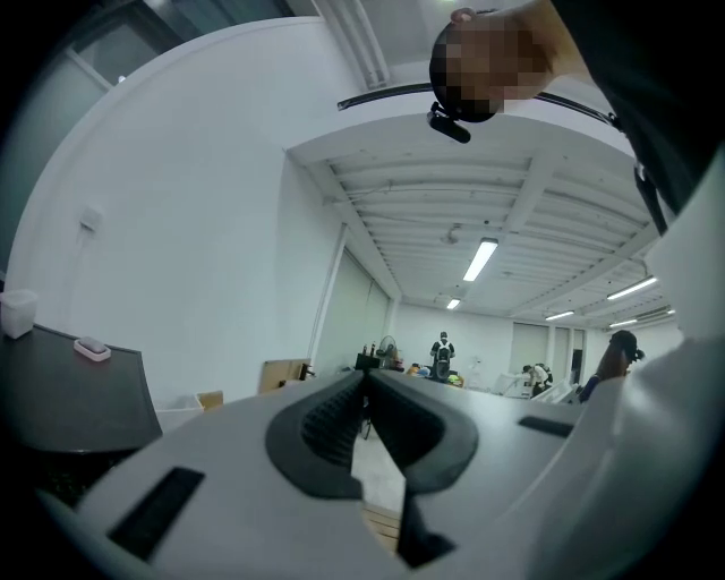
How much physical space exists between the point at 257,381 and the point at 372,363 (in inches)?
67.69

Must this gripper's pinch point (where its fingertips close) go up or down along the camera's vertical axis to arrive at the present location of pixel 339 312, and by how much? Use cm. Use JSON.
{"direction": "down", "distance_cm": 30.8}

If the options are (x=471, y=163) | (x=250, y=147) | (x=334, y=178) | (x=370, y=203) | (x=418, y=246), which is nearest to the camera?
(x=250, y=147)

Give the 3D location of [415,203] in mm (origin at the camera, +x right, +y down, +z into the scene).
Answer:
(569, -938, 1733)

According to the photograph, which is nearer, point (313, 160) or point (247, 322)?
point (247, 322)

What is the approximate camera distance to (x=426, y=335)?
5.234 meters

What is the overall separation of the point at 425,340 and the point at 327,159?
17.538 ft

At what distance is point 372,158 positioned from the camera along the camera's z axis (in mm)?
1325

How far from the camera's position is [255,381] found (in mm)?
1120

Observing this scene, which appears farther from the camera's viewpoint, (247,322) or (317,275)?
(317,275)

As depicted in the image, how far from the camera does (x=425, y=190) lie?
152.8 cm

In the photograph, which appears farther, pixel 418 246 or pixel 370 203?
pixel 418 246

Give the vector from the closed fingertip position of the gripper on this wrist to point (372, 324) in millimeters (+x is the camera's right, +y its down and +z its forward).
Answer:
(193, 814, 3874)

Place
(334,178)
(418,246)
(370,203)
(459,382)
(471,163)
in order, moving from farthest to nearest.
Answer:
1. (459,382)
2. (418,246)
3. (370,203)
4. (334,178)
5. (471,163)

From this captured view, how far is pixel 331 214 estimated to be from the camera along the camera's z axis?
183.2 cm

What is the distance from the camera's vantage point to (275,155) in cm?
102.7

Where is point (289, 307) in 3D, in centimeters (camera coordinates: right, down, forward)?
(-65.6, 17.3, 143.5)

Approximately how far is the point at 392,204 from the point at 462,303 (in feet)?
11.763

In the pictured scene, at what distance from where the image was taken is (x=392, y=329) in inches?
208.82

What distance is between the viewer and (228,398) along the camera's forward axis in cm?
89.4

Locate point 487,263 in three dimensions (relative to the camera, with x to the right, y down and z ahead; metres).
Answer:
(1.751, -0.349, 2.093)

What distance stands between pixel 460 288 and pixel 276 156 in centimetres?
414.2

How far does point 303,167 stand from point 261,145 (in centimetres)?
45.4

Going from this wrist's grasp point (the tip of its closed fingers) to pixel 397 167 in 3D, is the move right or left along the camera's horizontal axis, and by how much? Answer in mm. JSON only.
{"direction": "right", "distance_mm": 295}

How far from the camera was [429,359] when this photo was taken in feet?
16.422

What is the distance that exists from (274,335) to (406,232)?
2.067 m

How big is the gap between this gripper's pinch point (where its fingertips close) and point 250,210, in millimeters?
1293
